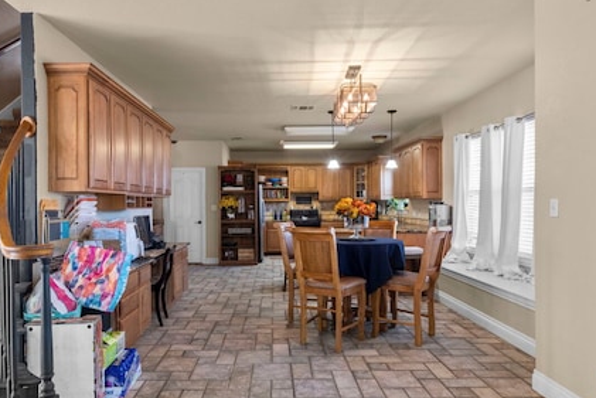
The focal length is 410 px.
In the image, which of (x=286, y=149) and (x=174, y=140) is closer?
(x=174, y=140)

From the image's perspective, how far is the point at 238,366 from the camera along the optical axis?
312cm

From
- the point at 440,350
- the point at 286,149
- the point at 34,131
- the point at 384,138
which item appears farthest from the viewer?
the point at 286,149

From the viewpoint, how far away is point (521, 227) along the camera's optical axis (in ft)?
14.1

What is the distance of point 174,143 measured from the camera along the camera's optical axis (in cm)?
827

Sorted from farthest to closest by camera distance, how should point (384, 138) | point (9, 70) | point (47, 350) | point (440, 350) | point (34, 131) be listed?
point (384, 138) → point (9, 70) → point (440, 350) → point (34, 131) → point (47, 350)

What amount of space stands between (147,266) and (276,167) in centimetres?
606

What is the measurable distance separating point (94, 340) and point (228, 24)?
7.77 feet

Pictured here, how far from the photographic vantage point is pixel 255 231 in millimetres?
8453

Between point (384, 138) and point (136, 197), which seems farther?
point (384, 138)

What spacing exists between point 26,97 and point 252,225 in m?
5.91

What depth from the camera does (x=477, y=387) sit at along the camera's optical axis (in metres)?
2.82

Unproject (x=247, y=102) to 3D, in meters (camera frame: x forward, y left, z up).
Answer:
(5.35, 0.68, 1.26)

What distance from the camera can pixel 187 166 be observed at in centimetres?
831

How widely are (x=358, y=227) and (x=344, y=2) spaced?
2640 mm

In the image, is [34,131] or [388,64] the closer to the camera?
[34,131]

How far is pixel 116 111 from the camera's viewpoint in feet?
11.9

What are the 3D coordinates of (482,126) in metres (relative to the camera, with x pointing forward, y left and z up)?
(4.92, -2.12, 0.84)

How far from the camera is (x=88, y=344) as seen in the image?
88.2 inches

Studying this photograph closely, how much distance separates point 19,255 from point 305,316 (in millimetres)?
2359

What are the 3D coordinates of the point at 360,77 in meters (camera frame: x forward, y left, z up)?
(4.17, -0.61, 1.22)

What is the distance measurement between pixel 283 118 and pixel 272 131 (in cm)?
107

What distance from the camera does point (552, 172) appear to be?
2.62m
